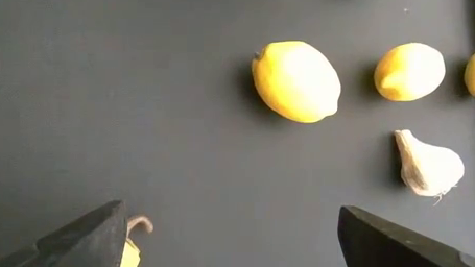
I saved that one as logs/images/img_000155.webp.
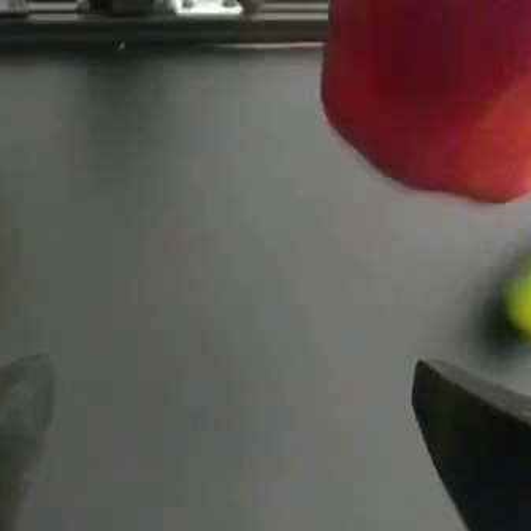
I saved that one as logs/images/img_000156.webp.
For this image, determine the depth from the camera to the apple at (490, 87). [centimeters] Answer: 8.5
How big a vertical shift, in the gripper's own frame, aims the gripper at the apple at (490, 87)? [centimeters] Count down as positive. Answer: -5.7
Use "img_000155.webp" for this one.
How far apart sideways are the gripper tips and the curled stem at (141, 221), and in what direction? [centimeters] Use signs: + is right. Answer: -5.0
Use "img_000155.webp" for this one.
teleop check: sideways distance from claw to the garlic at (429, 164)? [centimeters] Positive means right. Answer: 18.9
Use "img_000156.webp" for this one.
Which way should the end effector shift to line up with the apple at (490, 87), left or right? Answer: right
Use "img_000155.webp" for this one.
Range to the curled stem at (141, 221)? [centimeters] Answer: 21.0
